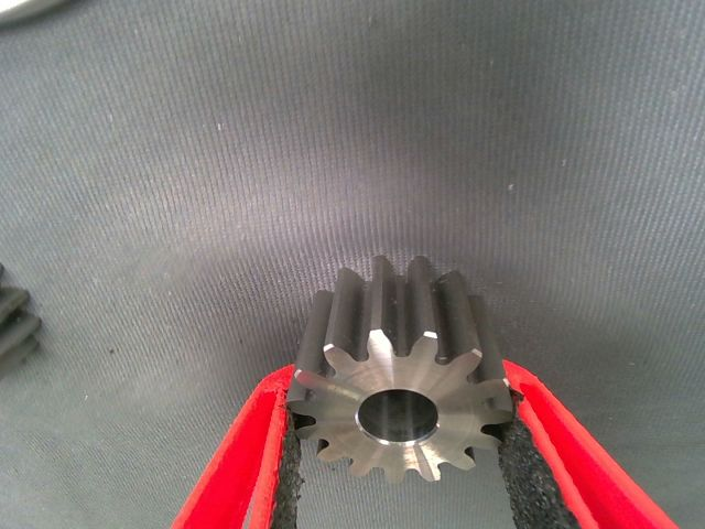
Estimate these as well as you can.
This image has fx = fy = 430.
[request] Assess if the point at x=107, y=505 is at a larger distance from the camera than the point at x=648, y=375.
[reply] yes
[request] Camera-to-point at x=285, y=461 range in m?
[reply] ~0.073 meters
[request] how far is the point at x=602, y=75 from the point at x=610, y=98 in real life
In m, please.
[reply] ~0.004 meters
[request] Which is closer to where the photo was taken from, the point at x=602, y=75 or the point at x=125, y=316?
[reply] the point at x=602, y=75
[request] What distance is the point at x=608, y=227 from the camera at in m?
[reply] ~0.083 meters
[request] the depth at the point at x=610, y=98 in m?
[reply] ~0.071 meters
